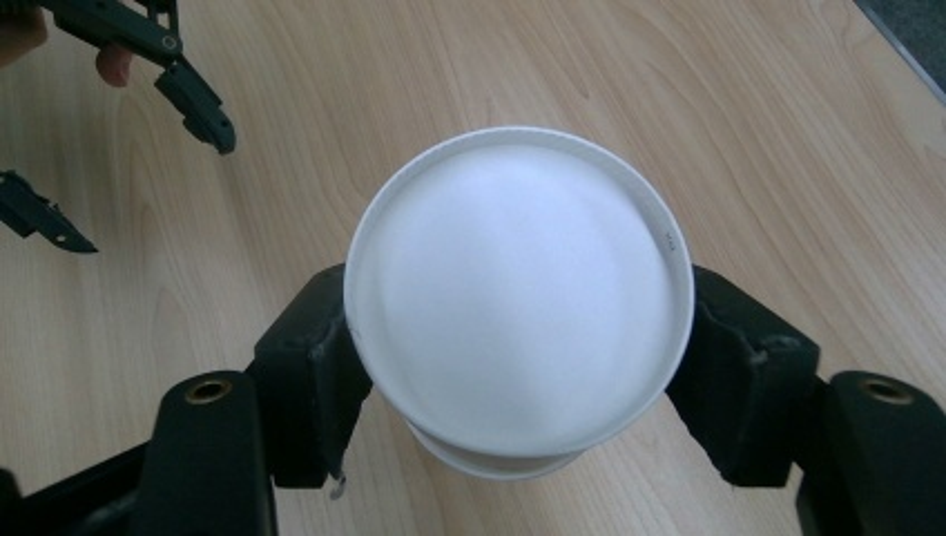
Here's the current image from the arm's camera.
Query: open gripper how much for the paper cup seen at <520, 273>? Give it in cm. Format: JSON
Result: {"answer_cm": 5.0}
